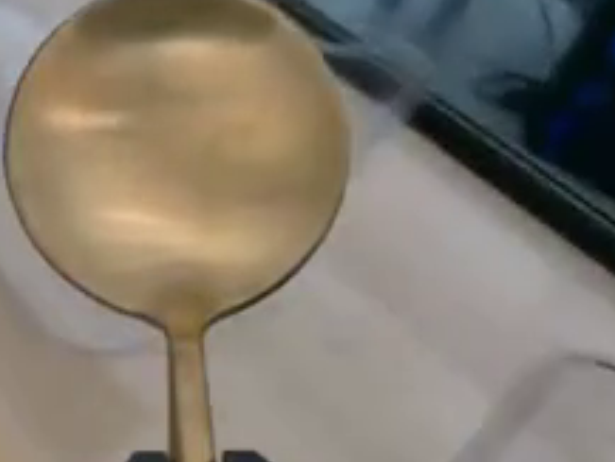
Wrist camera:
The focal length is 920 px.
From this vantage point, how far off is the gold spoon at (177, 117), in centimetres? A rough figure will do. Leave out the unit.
13
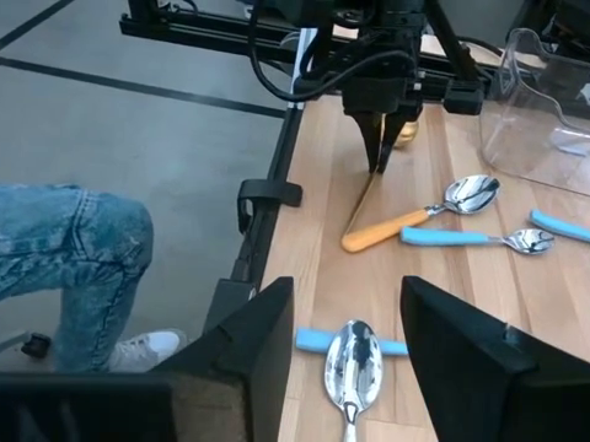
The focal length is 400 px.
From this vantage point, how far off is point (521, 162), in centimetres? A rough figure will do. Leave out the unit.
44
